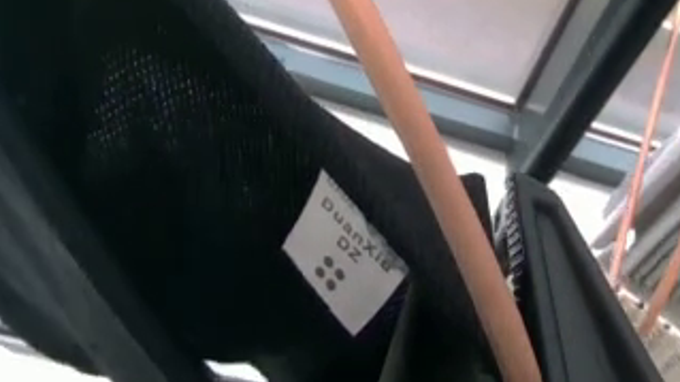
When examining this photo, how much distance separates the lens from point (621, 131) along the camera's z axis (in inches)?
56.45

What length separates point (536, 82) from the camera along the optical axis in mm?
1367

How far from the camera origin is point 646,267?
132.8 cm

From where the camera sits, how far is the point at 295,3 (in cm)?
131.4

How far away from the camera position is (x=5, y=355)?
3.617 feet
